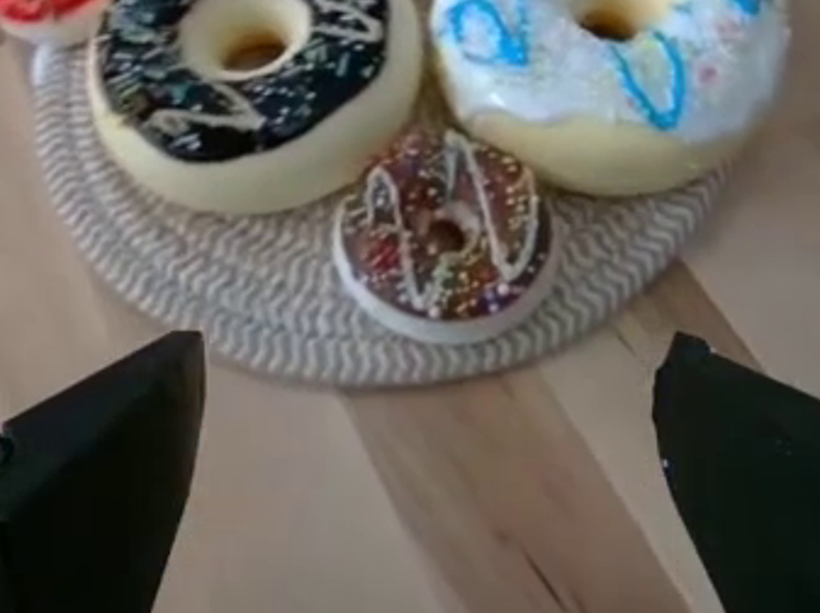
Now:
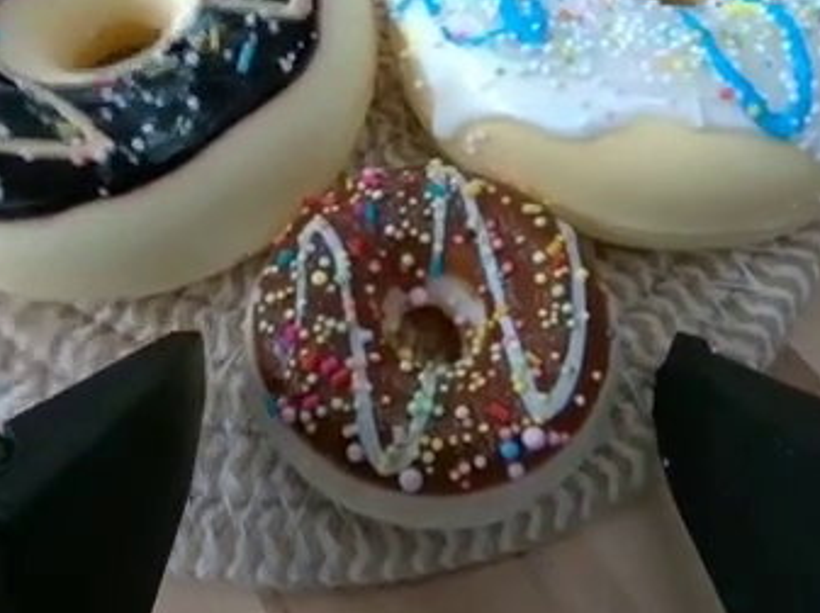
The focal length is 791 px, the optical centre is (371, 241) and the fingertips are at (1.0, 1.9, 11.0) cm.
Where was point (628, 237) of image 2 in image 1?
[575, 187]
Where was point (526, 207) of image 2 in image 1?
[505, 160]
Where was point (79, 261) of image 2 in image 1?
[239, 189]
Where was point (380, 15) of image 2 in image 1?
[424, 28]
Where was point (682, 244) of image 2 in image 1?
[609, 192]
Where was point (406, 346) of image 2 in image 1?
[432, 241]
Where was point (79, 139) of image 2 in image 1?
[243, 115]
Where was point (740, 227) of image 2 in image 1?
[641, 182]
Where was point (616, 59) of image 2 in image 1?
[568, 78]
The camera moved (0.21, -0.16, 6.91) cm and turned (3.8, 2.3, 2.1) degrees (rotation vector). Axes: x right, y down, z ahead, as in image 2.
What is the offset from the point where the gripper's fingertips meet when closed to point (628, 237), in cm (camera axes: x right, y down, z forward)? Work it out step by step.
Same point in image 1: (575, 187)
Lens distortion: small
Corrected for the turn = (575, 187) rotated by (-3.8, -2.3, -2.1) degrees = (540, 233)
Disparity in x = 540 - 628 = -88 px
Pixels from centre = 540 - 371 = 169 px
Depth = (focal length * move right - pixels from centre * move ahead) / disparity = (791 * 0.21 - 169 * 6.91) / (-88) = (166.11 - 1167.79) / (-88) = -1001.68 / (-88) = 11.4 cm
Right of the camera = (x - centre x) * depth / focal length = (628 - 371) * 11.4 / 791 = 3.7 cm
Down from the camera = (y - centre y) * depth / focal length = (237 - 241) * 11.4 / 791 = -0.1 cm
From the fingertips = (right, down, depth) - fingertips = (3.7, -0.1, 11.4) - (1.0, 1.9, 11.0) = (2.7, -2.0, 0.4) cm
If I closed now, would that point be between the fingertips? maybe
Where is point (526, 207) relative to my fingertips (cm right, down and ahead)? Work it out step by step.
Same point in image 1: (505, 160)
Lens distortion: small
Corrected for the turn = (505, 160) rotated by (-3.8, -2.3, -2.1) degrees = (470, 209)
Disparity in x = 470 - 526 = -56 px
Pixels from centre = 470 - 371 = 99 px
Depth = (focal length * move right - pixels from centre * move ahead) / disparity = (791 * 0.21 - 99 * 6.91) / (-56) = (166.11 - 684.09) / (-56) = -517.98 / (-56) = 9.2 cm
Right of the camera = (x - centre x) * depth / focal length = (526 - 371) * 9.2 / 791 = 1.8 cm
Down from the camera = (y - centre y) * depth / focal length = (207 - 241) * 9.2 / 791 = -0.4 cm
From the fingertips = (right, down, depth) - fingertips = (1.8, -0.4, 9.2) - (1.0, 1.9, 11.0) = (0.8, -2.3, -1.8) cm
If I closed now, would that point be between the fingertips? no
